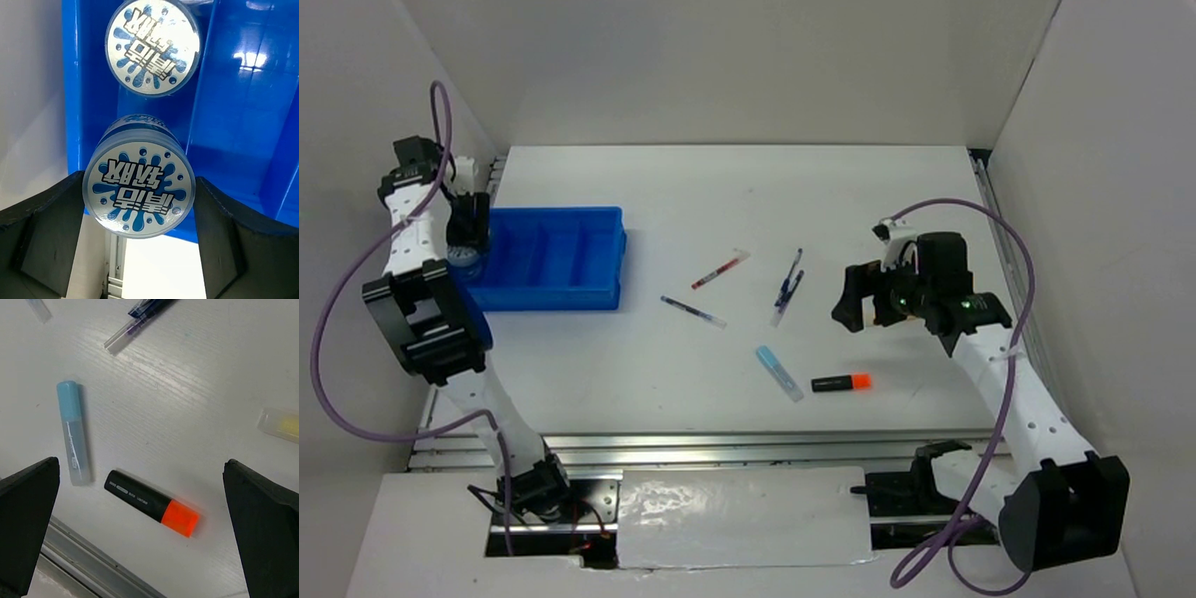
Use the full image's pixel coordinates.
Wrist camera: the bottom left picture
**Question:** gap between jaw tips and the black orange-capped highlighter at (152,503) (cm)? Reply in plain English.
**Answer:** It measures 15.4 cm.

